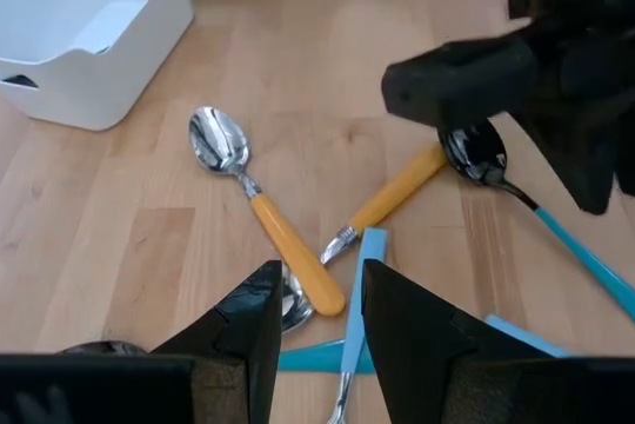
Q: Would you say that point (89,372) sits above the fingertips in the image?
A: No.
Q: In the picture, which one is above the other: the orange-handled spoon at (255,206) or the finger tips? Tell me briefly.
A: The orange-handled spoon at (255,206) appears above the finger tips in the picture.
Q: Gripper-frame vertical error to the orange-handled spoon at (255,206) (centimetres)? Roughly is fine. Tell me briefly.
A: Shift 3 centimeters down.
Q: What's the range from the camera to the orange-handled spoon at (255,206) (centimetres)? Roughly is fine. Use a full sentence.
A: By my estimate, the orange-handled spoon at (255,206) is 26 centimeters from the camera.
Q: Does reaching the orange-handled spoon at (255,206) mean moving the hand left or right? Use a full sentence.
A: In the photo, the orange-handled spoon at (255,206) is found to the left of the gripper.
